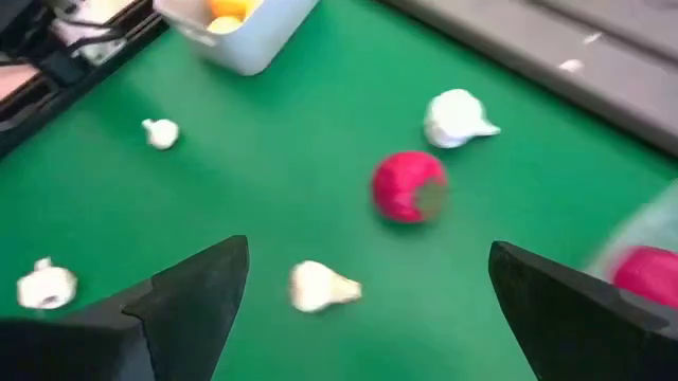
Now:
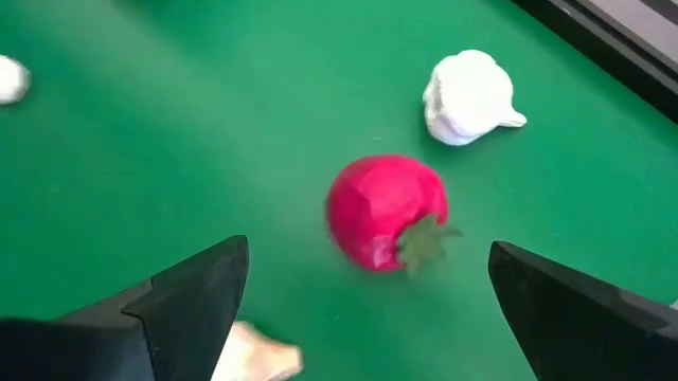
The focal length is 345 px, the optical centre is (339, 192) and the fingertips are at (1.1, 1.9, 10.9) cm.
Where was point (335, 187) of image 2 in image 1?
[375, 173]
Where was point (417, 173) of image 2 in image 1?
[423, 157]
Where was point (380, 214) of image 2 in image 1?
[404, 180]
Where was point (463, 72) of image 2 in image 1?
[448, 101]
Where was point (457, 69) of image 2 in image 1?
[443, 100]
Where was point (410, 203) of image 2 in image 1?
[421, 173]
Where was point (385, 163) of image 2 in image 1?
[404, 154]
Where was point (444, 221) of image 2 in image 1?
[444, 184]
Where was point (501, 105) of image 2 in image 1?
[474, 118]
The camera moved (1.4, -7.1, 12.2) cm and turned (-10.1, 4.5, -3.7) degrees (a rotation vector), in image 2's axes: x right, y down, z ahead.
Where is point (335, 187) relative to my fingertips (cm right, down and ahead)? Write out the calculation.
Same point in image 1: (375, 173)
Lens distortion: small
Without the rotation = (375, 173) rotated by (10.1, -4.5, 3.7) degrees = (351, 113)
Shift in y = 113 - 187 = -74 px
Pixels from centre = 113 - 192 = -79 px
Depth = (focal length * move down - pixels from centre * move ahead) / shift = (345 * (-7.1) - (-79) * 12.2) / (-74) = (-2449.5 - (-963.8)) / (-74) = -1485.7 / (-74) = 20.1 cm
Right of the camera = (x - centre x) * depth / focal length = (335 - 339) * 20.1 / 345 = -0.2 cm
Down from the camera = (y - centre y) * depth / focal length = (187 - 192) * 20.1 / 345 = -0.3 cm
From the fingertips = (right, down, depth) - fingertips = (-0.2, -0.3, 20.1) - (1.1, 1.9, 10.9) = (-1.3, -2.2, 9.2) cm
Would the fingertips close on that exact spot? no
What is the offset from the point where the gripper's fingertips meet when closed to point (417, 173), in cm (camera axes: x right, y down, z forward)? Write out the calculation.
Same point in image 1: (423, 157)
Lens distortion: small
Without the rotation = (423, 157) rotated by (10.1, -4.5, 3.7) degrees = (401, 100)
Shift in y = 100 - 173 = -73 px
Pixels from centre = 100 - 192 = -92 px
Depth = (focal length * move down - pixels from centre * move ahead) / shift = (345 * (-7.1) - (-92) * 12.2) / (-73) = (-2449.5 - (-1122.4)) / (-73) = -1327.1 / (-73) = 18.2 cm
Right of the camera = (x - centre x) * depth / focal length = (417 - 339) * 18.2 / 345 = 4.1 cm
Down from the camera = (y - centre y) * depth / focal length = (173 - 192) * 18.2 / 345 = -1.0 cm
From the fingertips = (right, down, depth) - fingertips = (4.1, -1.0, 18.2) - (1.1, 1.9, 10.9) = (3.0, -2.9, 7.3) cm
Would the fingertips close on that exact spot? no
